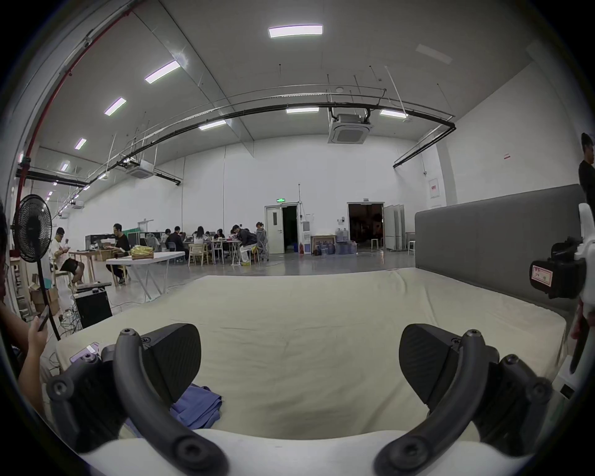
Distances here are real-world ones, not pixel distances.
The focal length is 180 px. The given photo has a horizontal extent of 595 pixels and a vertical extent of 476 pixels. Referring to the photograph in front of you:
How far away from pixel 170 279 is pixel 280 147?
22.327 feet

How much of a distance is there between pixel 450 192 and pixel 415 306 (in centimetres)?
814.1

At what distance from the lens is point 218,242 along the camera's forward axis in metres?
5.293

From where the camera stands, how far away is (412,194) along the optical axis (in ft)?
23.067

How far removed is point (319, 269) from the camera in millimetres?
4202

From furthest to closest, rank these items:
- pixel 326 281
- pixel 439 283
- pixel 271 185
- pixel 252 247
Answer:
1. pixel 271 185
2. pixel 252 247
3. pixel 326 281
4. pixel 439 283

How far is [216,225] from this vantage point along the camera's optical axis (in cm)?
758.7

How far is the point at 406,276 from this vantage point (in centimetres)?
115.5

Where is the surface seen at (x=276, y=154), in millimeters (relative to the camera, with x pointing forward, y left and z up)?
(7312, 937, 3755)

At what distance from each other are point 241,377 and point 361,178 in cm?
801.8

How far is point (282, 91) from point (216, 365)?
243.59 inches

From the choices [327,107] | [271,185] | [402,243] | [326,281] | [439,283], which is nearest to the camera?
[439,283]

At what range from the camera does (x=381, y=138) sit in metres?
6.978

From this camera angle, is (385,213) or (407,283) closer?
(407,283)

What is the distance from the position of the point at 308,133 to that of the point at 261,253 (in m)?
5.687

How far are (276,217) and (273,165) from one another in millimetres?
2343

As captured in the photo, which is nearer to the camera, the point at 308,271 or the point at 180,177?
the point at 308,271

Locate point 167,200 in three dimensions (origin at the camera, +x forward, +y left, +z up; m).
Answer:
(7.674, 6.964, 2.016)

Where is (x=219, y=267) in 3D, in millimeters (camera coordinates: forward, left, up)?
(4724, 2262, -837)

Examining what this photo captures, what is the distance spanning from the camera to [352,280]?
4.055 ft

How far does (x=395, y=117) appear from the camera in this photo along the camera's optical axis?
5.275 metres

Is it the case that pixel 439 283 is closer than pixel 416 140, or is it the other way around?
pixel 439 283

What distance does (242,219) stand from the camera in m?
7.515
